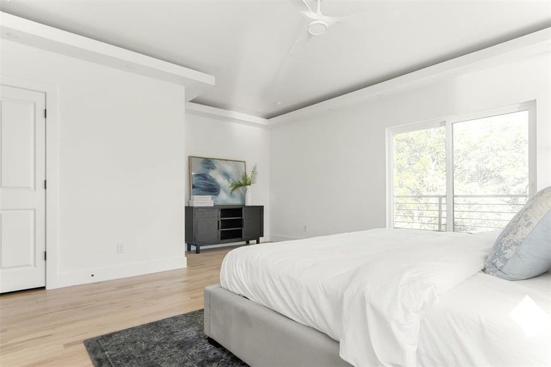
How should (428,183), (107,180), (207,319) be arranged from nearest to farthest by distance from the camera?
(207,319) → (107,180) → (428,183)

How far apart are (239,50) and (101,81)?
1626 millimetres

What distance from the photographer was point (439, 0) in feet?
8.97

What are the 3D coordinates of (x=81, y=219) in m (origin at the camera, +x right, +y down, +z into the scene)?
(-2.13, 0.40, 3.48)

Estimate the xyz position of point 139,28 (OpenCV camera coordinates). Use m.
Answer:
(-1.36, -1.55, 3.17)

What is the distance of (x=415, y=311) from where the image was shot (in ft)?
3.38

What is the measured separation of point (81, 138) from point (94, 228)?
1.01 metres

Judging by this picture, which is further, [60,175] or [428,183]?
[428,183]

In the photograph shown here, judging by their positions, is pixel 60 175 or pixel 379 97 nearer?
pixel 60 175

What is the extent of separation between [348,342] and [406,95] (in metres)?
4.13

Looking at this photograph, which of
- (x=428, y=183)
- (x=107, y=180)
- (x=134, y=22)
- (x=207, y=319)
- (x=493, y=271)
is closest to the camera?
(x=493, y=271)

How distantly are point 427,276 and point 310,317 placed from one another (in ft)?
1.75

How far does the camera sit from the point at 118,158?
3.75 m

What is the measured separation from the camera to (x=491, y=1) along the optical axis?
273 centimetres

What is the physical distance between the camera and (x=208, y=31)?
127 inches

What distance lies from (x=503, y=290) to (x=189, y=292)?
8.84 feet

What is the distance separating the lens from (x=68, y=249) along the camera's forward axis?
3385 mm

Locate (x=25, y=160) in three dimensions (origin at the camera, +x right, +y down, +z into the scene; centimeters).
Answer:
(-252, -23, 321)

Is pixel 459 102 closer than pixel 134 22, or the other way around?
pixel 134 22

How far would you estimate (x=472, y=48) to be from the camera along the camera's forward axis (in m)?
3.58

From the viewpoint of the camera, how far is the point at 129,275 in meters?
3.76

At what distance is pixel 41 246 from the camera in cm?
326

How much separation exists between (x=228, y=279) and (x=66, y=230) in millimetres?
2422
